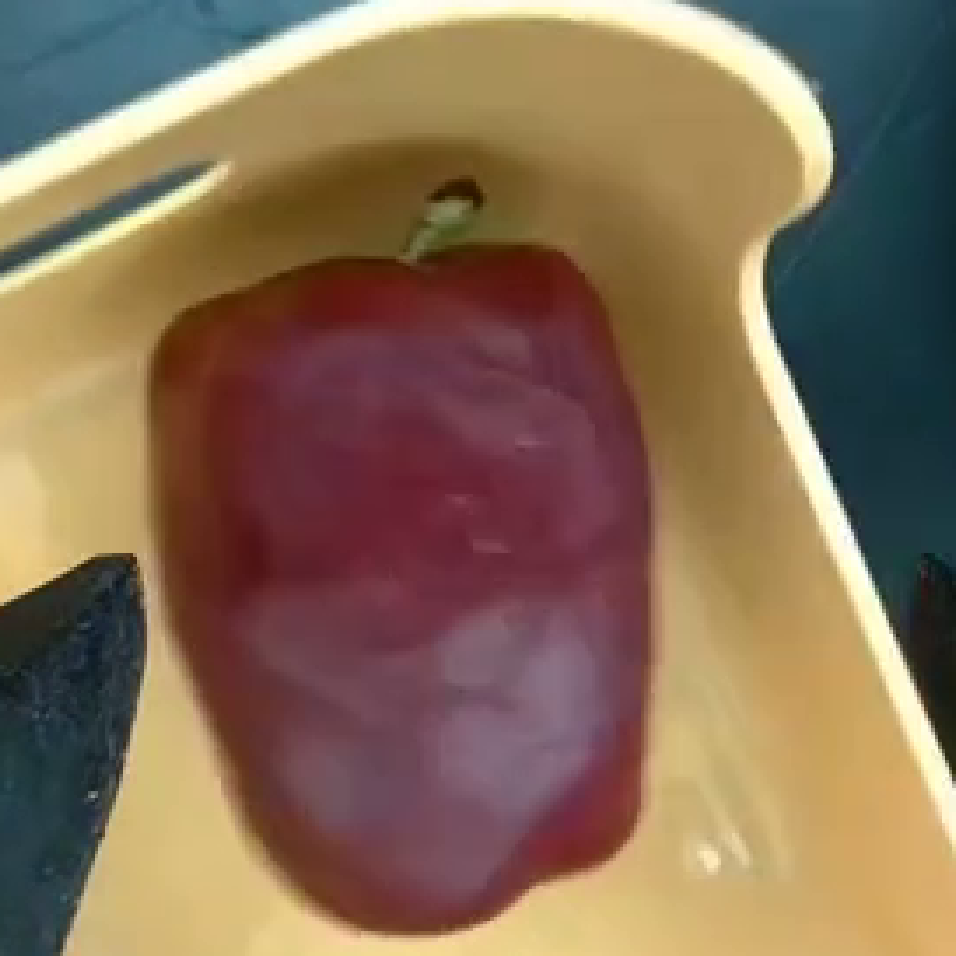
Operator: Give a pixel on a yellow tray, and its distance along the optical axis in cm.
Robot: [768, 474], 14 cm
